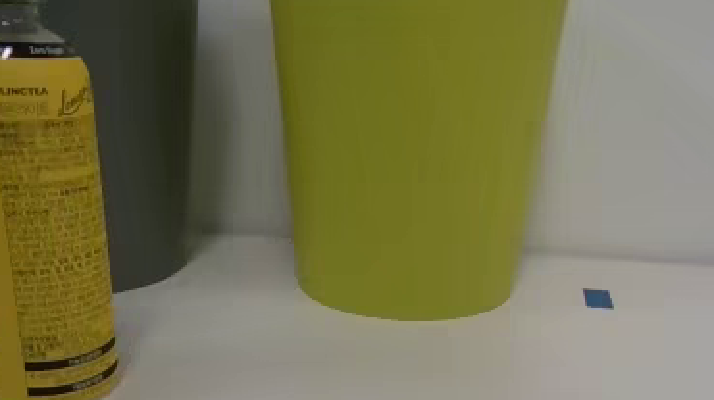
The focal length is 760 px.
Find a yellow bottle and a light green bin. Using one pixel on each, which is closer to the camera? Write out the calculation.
Yellow bottle: pixel (20, 124), depth: about 30.9 cm
Light green bin: pixel (414, 102), depth: about 43.1 cm
Comparison: 30.9 < 43.1
Answer: yellow bottle
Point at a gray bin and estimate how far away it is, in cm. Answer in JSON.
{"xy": [135, 18], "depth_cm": 45.6}
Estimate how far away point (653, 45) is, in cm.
57.3
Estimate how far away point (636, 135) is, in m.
0.60
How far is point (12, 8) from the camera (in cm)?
30.7
